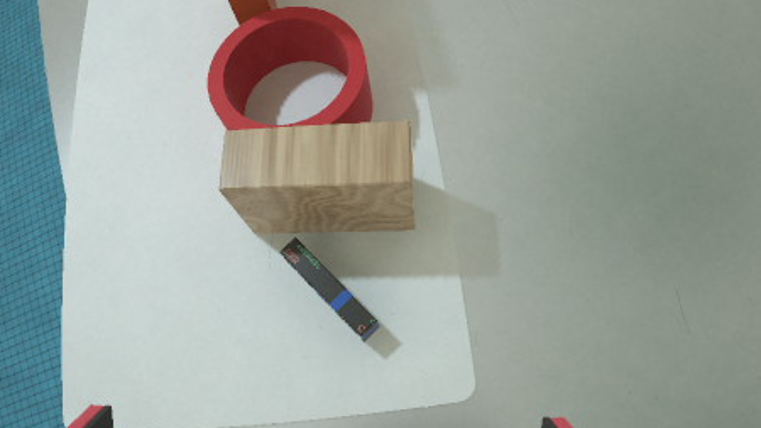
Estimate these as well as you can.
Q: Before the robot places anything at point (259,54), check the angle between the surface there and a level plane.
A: Roughly 90 deg
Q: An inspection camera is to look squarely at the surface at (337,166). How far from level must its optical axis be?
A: Roughly 90 deg
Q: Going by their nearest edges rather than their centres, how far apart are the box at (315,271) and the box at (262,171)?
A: Roughly 0.009 m
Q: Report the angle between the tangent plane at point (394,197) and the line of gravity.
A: Roughly 0 deg
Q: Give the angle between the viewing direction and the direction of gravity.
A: Roughly 21 deg
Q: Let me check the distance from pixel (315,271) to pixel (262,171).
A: Roughly 0.066 m
